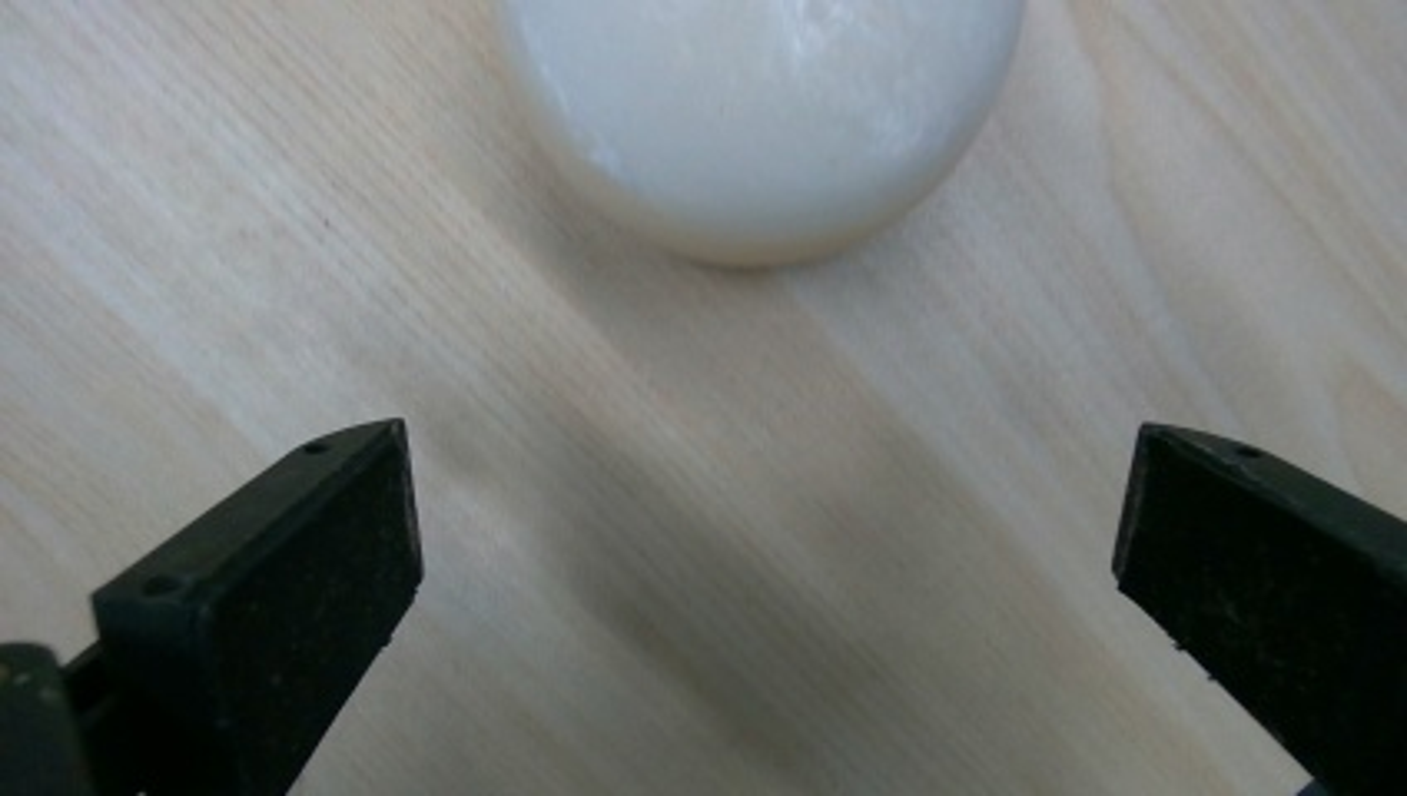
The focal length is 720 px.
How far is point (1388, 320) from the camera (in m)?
0.129
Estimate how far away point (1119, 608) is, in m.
0.132
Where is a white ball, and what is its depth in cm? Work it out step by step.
Location: (764, 101)
Edge pixels: (535, 134), (973, 134)
Size in the image = 973 - 535 = 438 px
Actual size ≈ 5.4 cm
Depth = focal length · actual size / size in the image = 720 · 5.4 / 438 = 8.9 cm
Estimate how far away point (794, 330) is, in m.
0.122
